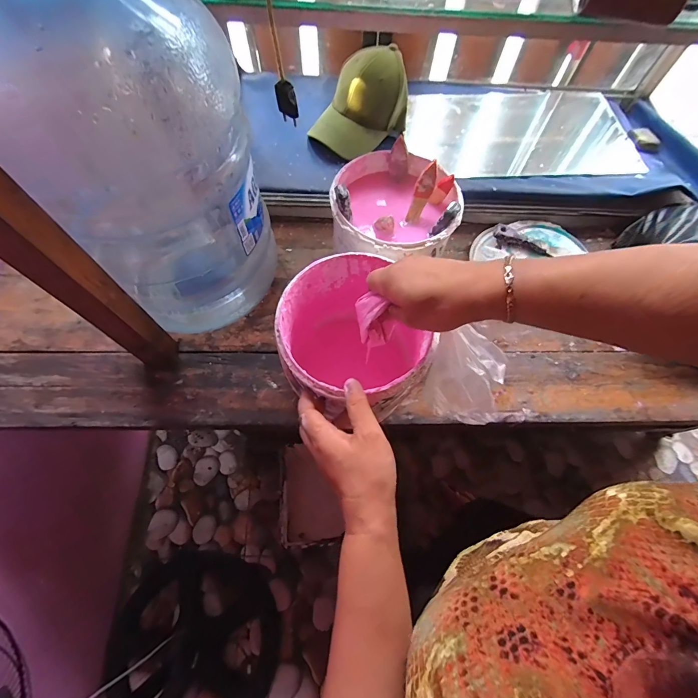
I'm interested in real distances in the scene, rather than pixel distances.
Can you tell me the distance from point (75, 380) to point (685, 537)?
69.1 cm

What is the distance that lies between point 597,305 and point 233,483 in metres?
1.081

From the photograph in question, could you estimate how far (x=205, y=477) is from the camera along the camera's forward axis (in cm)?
107.5

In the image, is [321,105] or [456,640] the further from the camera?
[321,105]

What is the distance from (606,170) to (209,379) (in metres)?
0.953

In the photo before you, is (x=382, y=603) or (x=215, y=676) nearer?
(x=382, y=603)

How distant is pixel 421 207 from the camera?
1.548 ft

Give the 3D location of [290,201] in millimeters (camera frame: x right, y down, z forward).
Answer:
(-106, -270, 635)

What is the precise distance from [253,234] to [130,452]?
2.952 feet

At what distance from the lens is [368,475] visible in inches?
10.91

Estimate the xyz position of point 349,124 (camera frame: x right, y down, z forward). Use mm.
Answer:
(0, -433, 672)

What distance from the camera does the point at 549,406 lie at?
53.7cm

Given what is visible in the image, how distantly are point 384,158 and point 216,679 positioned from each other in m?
1.226

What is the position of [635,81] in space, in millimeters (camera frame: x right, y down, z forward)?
(637, -595, 774)

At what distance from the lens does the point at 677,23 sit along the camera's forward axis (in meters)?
0.412

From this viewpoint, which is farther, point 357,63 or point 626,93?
point 626,93

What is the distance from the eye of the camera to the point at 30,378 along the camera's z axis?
522 millimetres

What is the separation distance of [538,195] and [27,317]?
35.48 inches

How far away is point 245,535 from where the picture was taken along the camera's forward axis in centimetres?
101.8

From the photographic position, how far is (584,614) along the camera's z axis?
20.9cm

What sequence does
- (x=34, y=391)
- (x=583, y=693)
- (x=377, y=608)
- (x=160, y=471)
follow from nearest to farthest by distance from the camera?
(x=583, y=693)
(x=377, y=608)
(x=34, y=391)
(x=160, y=471)

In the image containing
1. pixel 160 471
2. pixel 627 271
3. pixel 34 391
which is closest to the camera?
pixel 627 271

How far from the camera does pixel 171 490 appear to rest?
3.465ft
